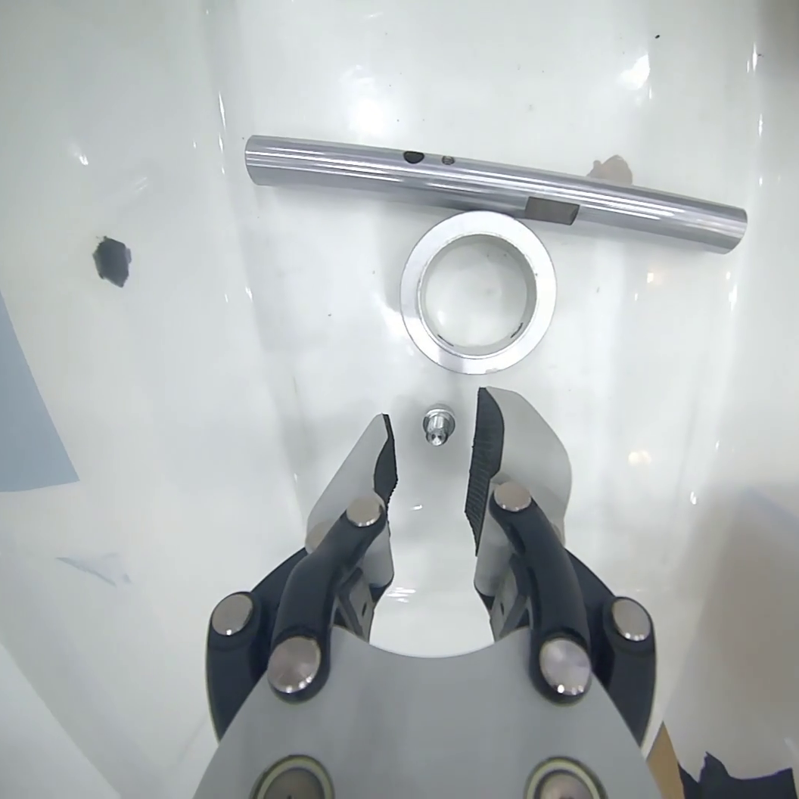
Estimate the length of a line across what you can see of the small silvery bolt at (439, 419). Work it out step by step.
Physical size ≈ 1.7 cm
Opposite edges: (439, 405), (439, 446)
Size in the image = 446 - 405 = 41 px
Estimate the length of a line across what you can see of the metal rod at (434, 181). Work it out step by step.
Physical size ≈ 16.6 cm
Opposite edges: (245, 154), (745, 226)
Size in the image = sqrt((745 - 245)^2 + (226 - 154)^2) = 505 px
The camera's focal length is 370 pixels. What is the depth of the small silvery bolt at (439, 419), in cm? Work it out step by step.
Depth = focal length * physical size / size in the image = 370 * 1.7 / 41 = 15.3 cm
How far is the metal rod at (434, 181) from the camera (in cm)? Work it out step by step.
Depth = focal length * physical size / size in the image = 370 * 16.6 / 505 = 12.2 cm
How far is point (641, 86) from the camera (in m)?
0.110
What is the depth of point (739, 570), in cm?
16.8
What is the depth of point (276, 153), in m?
0.113
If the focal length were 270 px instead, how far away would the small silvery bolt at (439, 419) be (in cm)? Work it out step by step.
Depth = focal length * physical size / size in the image = 270 * 1.7 / 41 = 11.2 cm
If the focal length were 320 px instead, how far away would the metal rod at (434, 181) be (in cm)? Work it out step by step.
Depth = focal length * physical size / size in the image = 320 * 16.6 / 505 = 10.5 cm
